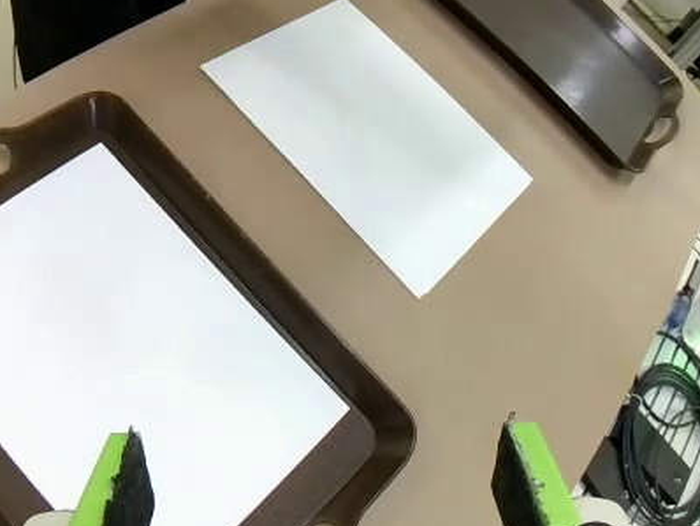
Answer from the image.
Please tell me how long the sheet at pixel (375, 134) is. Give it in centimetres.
29.3 cm.
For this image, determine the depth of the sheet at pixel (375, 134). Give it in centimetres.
61.2 cm.
